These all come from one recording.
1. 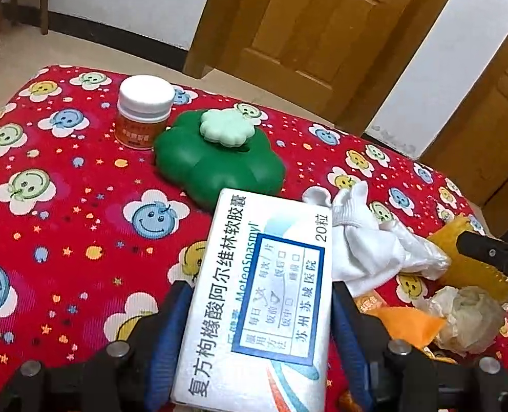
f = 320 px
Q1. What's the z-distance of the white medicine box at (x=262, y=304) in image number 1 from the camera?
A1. 10.5 cm

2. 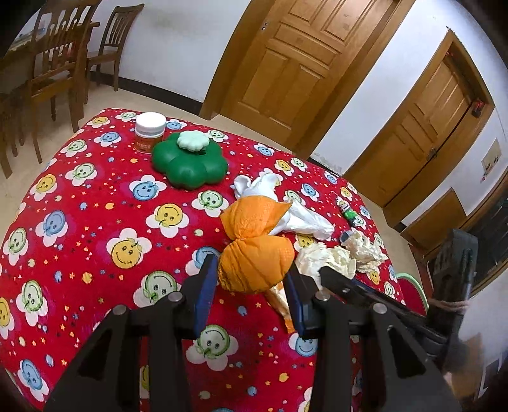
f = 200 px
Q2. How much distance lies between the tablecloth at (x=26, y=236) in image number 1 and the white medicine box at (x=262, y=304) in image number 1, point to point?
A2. 13.1 cm

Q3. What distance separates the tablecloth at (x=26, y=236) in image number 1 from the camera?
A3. 13.8 cm

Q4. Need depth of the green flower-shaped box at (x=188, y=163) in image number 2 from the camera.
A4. 20.3 cm

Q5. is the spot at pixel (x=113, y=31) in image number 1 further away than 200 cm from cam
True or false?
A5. false

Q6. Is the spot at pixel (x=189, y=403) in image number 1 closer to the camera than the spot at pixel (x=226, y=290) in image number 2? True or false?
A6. true

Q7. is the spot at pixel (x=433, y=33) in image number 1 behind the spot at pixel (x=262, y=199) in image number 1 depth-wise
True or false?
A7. true

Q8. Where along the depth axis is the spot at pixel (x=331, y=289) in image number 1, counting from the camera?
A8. 11.2 cm

